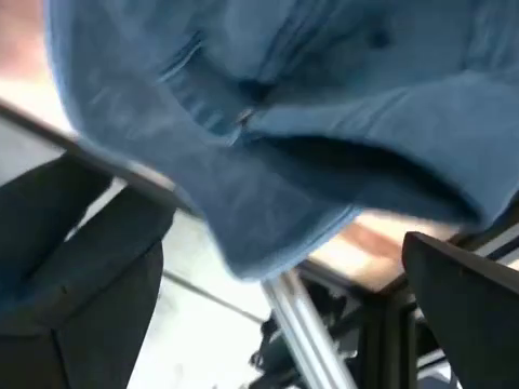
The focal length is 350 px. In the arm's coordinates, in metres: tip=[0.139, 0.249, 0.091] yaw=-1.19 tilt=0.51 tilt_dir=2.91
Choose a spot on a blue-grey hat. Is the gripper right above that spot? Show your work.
Blue-grey hat: pixel (303, 130)
Spot straight below the gripper: (322, 157)
Offset right in the picture ≈ -0.009 m
Offset up in the picture ≈ 0.016 m
Picture right, in the arm's axes = (cos(yaw), sin(yaw)) = (cos(-1.19), sin(-1.19)) = (0.372, -0.928)
Picture up, in the arm's axes = (-sin(yaw), cos(yaw)) = (0.928, 0.372)
Move = offset right * picture right + offset up * picture up = -0.009 * (0.372, -0.928) + 0.016 * (0.928, 0.372) = (0.012, 0.014) m
Goal = tip + move = (0.139, 0.249) + (0.012, 0.014) = (0.151, 0.263) m
Length of the move = sqrt(0.012^2 + 0.014^2) = 0.018 m
Lined up (within 0.02 m)? 0.018 < 0.02, so yes
